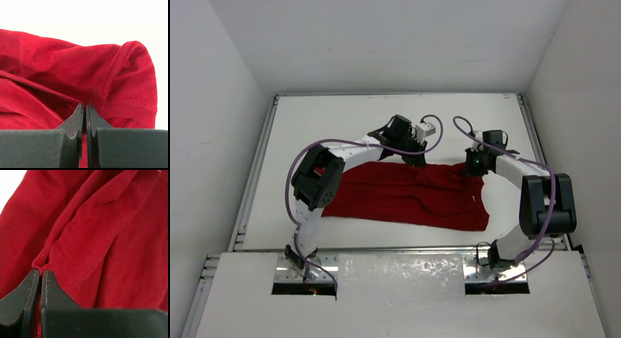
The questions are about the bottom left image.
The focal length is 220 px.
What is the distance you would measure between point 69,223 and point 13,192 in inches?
2.32

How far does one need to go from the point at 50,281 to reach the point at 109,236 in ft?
0.406

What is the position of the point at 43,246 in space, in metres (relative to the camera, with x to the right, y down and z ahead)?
(-0.038, -0.007, 0.199)

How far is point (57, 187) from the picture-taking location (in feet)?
0.669

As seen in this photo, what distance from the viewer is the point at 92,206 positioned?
21.6 cm

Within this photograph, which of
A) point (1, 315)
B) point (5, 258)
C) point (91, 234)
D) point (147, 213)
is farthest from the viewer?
point (147, 213)

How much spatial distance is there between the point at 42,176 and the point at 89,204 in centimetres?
5.2

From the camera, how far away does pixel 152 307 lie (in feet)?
0.839

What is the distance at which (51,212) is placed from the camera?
20.1 cm

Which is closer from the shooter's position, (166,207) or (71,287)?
(71,287)

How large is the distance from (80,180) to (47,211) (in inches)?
1.86

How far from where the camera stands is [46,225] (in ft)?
0.657

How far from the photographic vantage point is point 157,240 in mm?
273

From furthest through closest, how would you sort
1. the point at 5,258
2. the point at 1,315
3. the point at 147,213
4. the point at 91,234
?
the point at 147,213 → the point at 91,234 → the point at 5,258 → the point at 1,315

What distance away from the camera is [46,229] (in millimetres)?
201

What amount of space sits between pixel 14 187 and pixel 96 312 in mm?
185

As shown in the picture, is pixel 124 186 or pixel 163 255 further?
pixel 163 255

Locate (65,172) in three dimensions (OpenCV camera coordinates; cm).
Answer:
(-1.8, -7.9, 20.9)

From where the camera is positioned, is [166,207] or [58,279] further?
[166,207]

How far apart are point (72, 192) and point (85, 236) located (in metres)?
0.045

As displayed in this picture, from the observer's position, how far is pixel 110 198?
22.6cm

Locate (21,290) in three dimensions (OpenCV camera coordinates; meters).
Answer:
(-0.030, 0.017, 0.100)

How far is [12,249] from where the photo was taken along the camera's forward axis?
18.7cm
